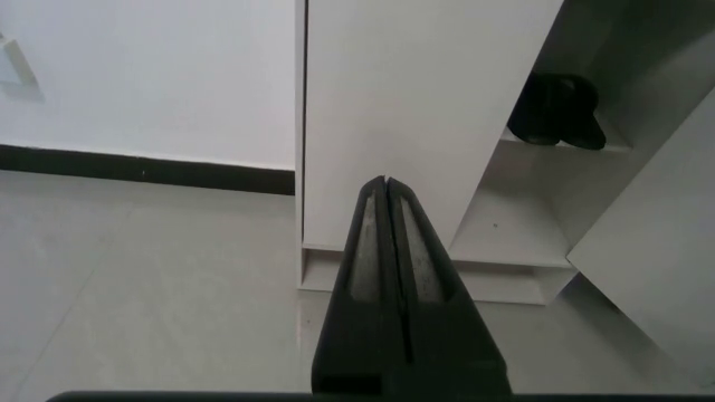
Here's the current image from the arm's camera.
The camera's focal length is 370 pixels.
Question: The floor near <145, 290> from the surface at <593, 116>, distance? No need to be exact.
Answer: 59 cm

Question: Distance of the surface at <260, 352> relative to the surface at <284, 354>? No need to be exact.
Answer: 3 cm

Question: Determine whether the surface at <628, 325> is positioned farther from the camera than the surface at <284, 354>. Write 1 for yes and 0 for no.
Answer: 1

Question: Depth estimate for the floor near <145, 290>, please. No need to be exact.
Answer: 48 cm

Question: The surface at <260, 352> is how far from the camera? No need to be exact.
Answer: 44 cm

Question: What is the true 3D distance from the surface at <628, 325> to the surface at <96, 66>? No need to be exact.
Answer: 82 cm

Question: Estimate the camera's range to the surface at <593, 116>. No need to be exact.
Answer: 41 cm

